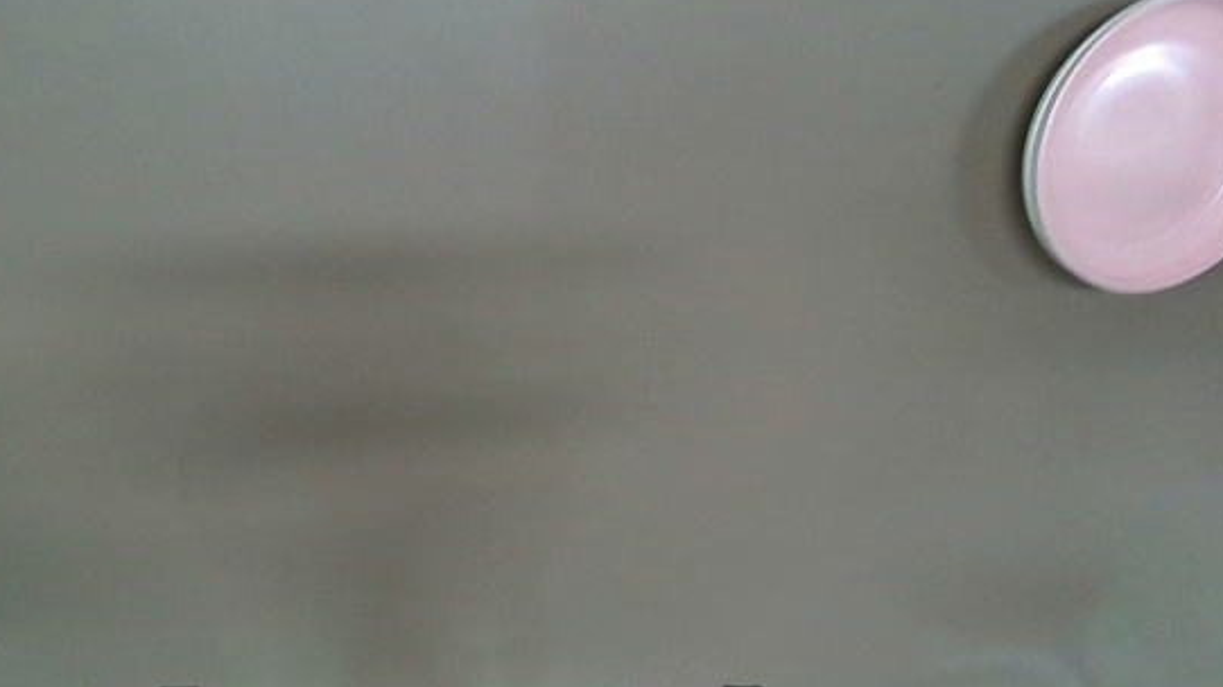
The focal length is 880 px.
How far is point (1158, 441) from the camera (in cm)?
70.4
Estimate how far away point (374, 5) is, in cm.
51.8
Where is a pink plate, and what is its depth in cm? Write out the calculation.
Position in the image: (1140, 141)
Edges: (1128, 5), (1128, 292)
Apparent size = 292 − 5 = 287 px
Real size ≈ 19.6 cm
Distance = focal length × real size ÷ apparent size = 880 × 19.6 ÷ 287 = 60.1 cm
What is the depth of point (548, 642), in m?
0.699
